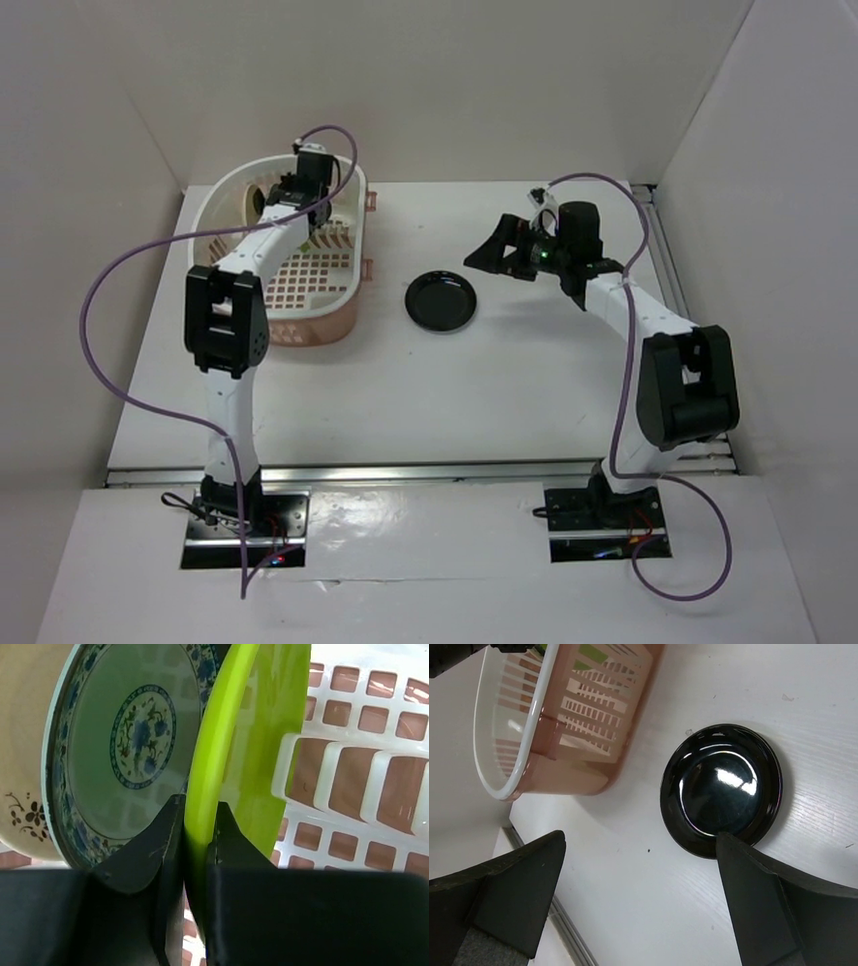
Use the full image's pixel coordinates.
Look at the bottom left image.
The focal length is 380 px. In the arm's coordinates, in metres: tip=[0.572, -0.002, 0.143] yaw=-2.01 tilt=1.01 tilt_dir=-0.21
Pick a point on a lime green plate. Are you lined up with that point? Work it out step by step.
Lime green plate: at (260, 702)
Going straight down, the gripper lands at: (236, 804)
Offset right in the image ≈ 0.014 m
Offset up in the image ≈ 0.050 m
Image right, in the arm's axes = (cos(yaw), sin(yaw)) = (cos(-2.01), sin(-2.01)) = (-0.425, -0.905)
Image up, in the arm's axes = (-sin(yaw), cos(yaw)) = (0.905, -0.425)
Move = offset right * image right + offset up * image up = 0.014 * (-0.425, -0.905) + 0.050 * (0.905, -0.425) = (0.039, -0.034) m
Goal = tip + move = (0.572, -0.002) + (0.039, -0.034) = (0.611, -0.036) m
Distance to move = sqrt(0.039^2 + (-0.034)^2) = 0.052 m
Lined up (within 0.02 m)? 0.052 >= 0.02, so no
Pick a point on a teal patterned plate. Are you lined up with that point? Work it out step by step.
Teal patterned plate: at (133, 721)
Going straight down, the gripper lands at: (236, 804)
Offset right in the image ≈ -0.041 m
Offset up in the image ≈ 0.038 m
Image right, in the arm's axes = (cos(yaw), sin(yaw)) = (cos(-2.01), sin(-2.01)) = (-0.425, -0.905)
Image up, in the arm's axes = (-sin(yaw), cos(yaw)) = (0.905, -0.425)
Move = offset right * image right + offset up * image up = -0.041 * (-0.425, -0.905) + 0.038 * (0.905, -0.425) = (0.052, 0.021) m
Goal = tip + move = (0.572, -0.002) + (0.052, 0.021) = (0.624, 0.019) m
Distance to move = sqrt(0.052^2 + 0.021^2) = 0.056 m
Lined up (within 0.02 m)? 0.056 >= 0.02, so no
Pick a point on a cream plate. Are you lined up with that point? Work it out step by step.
Cream plate: at (2, 741)
Going straight down, the gripper lands at: (236, 804)
Offset right in the image ≈ -0.086 m
Offset up in the image ≈ 0.026 m
Image right, in the arm's axes = (cos(yaw), sin(yaw)) = (cos(-2.01), sin(-2.01)) = (-0.425, -0.905)
Image up, in the arm's axes = (-sin(yaw), cos(yaw)) = (0.905, -0.425)
Move = offset right * image right + offset up * image up = -0.086 * (-0.425, -0.905) + 0.026 * (0.905, -0.425) = (0.060, 0.067) m
Goal = tip + move = (0.572, -0.002) + (0.060, 0.067) = (0.632, 0.065) m
Distance to move = sqrt(0.060^2 + 0.067^2) = 0.090 m
Lined up (within 0.02 m)? 0.090 >= 0.02, so no
